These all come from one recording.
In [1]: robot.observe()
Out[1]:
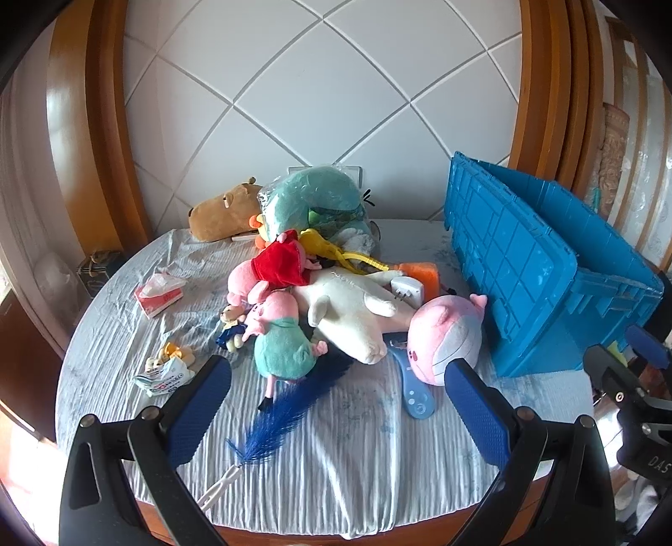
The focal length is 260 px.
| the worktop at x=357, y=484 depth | 0.295 m |
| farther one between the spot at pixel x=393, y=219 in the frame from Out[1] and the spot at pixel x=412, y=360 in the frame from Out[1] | the spot at pixel x=393, y=219 in the frame from Out[1] |
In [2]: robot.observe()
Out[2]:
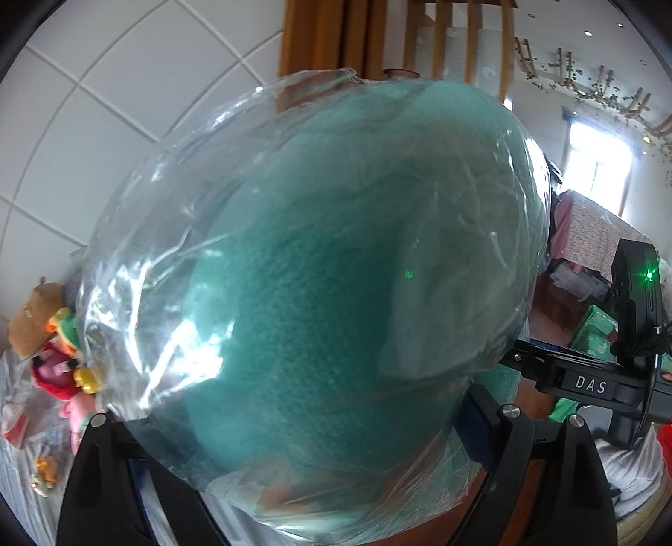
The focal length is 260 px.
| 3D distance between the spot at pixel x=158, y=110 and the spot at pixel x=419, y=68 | 1.594 m |
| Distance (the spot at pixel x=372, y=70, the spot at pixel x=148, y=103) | 0.985 m |
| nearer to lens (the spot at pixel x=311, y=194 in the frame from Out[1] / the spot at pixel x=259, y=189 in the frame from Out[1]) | the spot at pixel x=311, y=194 in the frame from Out[1] |
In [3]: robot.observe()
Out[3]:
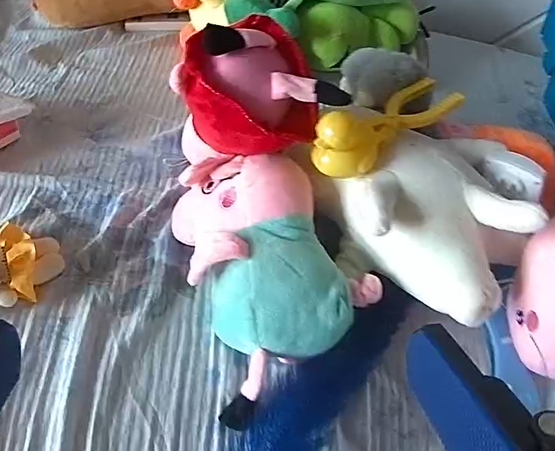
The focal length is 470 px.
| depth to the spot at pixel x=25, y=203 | 0.419 m |
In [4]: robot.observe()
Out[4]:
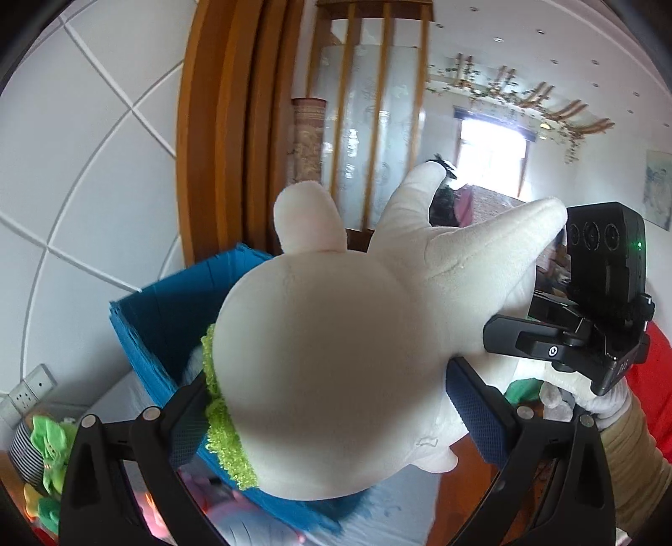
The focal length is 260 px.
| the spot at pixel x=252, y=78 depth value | 0.629 m |
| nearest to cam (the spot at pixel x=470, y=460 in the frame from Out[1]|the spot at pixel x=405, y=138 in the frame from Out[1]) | the spot at pixel x=470, y=460 in the frame from Out[1] |
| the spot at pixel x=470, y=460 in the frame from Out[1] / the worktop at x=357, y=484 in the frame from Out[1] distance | 0.187 m |
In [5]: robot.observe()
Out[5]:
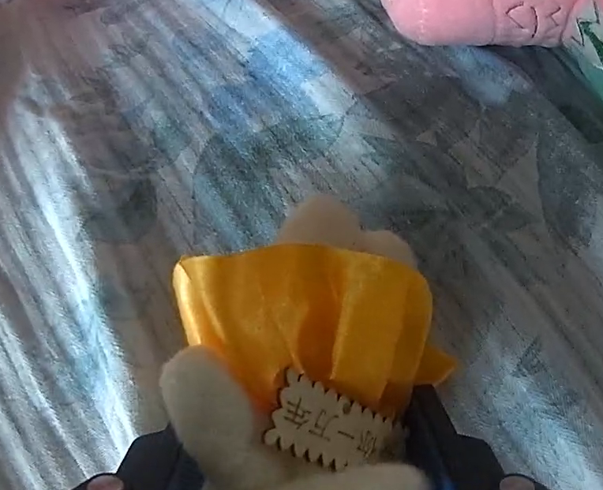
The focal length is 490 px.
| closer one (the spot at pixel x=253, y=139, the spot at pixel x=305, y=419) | the spot at pixel x=305, y=419 |
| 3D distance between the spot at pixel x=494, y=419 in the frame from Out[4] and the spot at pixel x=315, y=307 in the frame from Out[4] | 0.073 m |
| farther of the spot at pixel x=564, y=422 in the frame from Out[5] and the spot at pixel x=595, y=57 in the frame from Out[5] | the spot at pixel x=595, y=57 in the frame from Out[5] |
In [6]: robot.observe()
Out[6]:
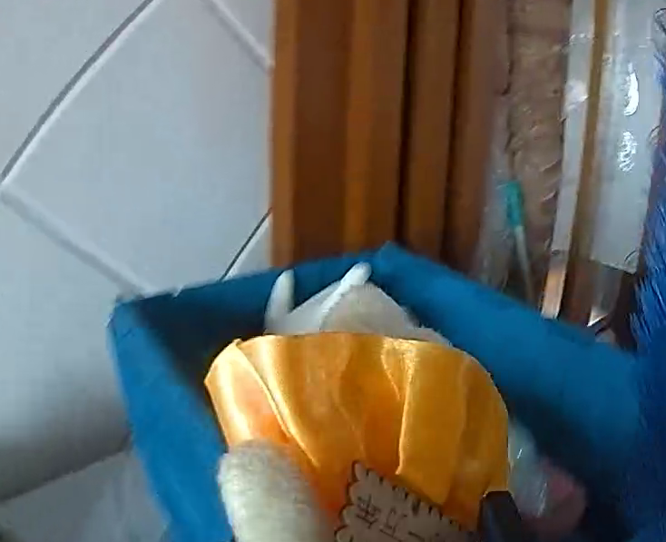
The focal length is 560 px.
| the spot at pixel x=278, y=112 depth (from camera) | 0.865 m |
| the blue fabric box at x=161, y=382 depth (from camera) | 0.452 m |
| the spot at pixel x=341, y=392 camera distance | 0.097 m |
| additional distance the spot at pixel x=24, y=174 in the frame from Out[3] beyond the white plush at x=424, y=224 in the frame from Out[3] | 0.086 m |
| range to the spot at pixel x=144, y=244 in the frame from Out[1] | 0.835 m |
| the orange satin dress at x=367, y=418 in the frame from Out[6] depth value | 0.095 m |
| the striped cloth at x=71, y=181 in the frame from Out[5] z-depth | 0.152 m |
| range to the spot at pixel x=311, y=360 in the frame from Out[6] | 0.100 m |
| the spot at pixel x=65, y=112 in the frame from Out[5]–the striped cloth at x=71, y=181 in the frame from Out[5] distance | 0.035 m |
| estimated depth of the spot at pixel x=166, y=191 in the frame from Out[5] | 0.149 m |
